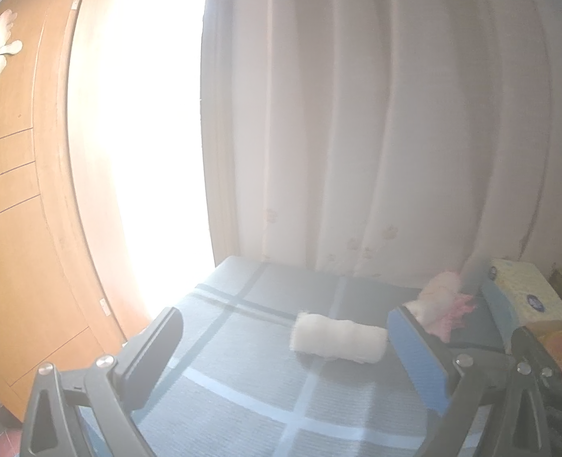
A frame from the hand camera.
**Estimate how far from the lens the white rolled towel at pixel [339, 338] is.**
roughly 180 millimetres

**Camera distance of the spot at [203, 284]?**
roughly 287 millimetres

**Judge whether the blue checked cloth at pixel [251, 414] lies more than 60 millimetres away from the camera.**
yes

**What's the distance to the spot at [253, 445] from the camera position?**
roughly 115 millimetres

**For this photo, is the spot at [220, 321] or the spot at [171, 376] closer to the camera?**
the spot at [171, 376]

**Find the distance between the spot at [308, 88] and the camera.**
roughly 223 millimetres

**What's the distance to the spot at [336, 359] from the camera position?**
roughly 185 millimetres

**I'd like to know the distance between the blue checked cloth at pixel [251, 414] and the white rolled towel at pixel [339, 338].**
roughly 91 millimetres

